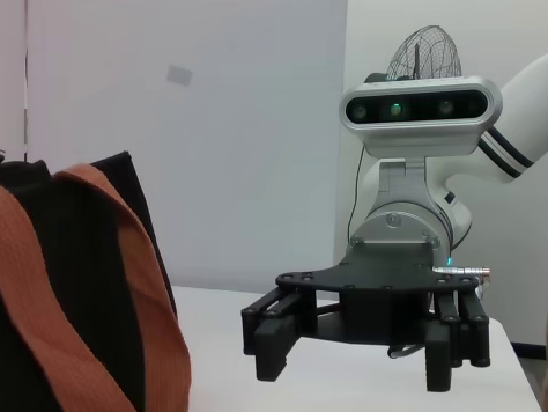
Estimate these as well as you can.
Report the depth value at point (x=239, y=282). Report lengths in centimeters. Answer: 88.4 centimeters
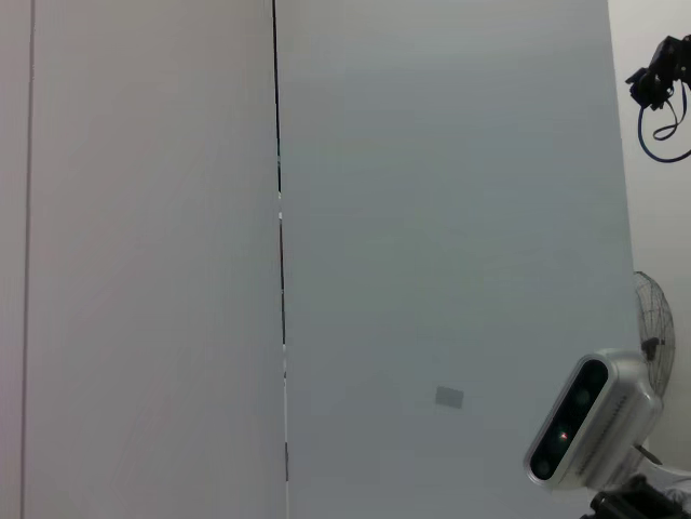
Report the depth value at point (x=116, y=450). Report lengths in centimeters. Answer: 50.4 centimeters
